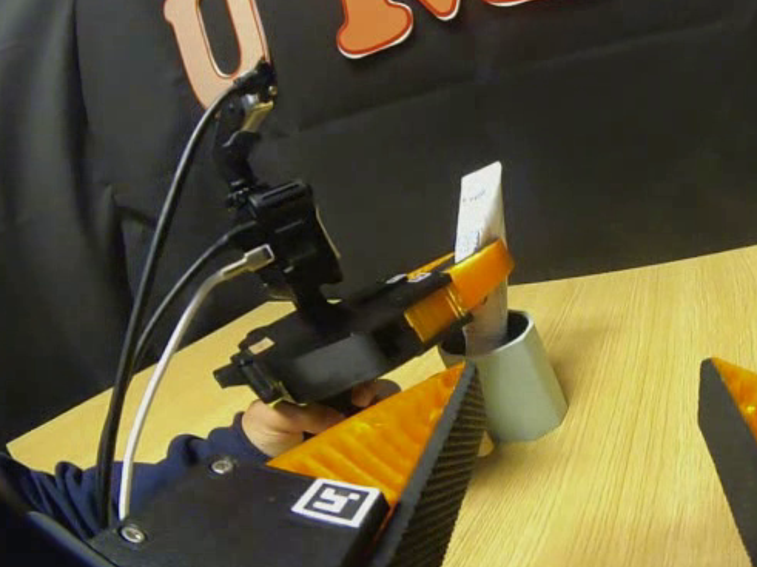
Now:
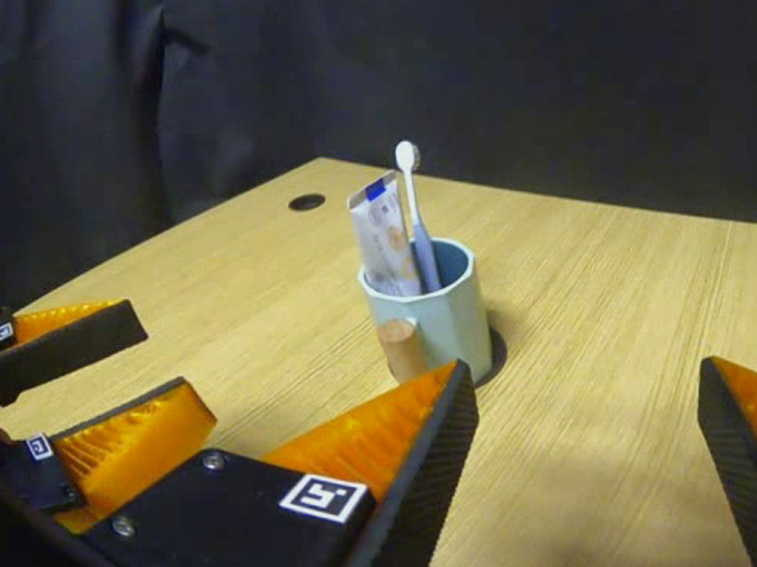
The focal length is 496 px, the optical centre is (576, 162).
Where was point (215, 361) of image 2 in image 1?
hidden
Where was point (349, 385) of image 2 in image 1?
hidden
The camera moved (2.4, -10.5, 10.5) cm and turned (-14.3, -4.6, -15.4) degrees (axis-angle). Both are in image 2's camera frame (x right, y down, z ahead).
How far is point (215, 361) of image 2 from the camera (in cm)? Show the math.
Same point in image 1: hidden, so can't triangulate
Depth by eye ~ 34.1 cm
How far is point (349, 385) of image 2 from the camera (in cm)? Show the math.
Same point in image 1: hidden, so can't triangulate
Depth by eye ~ 34.1 cm
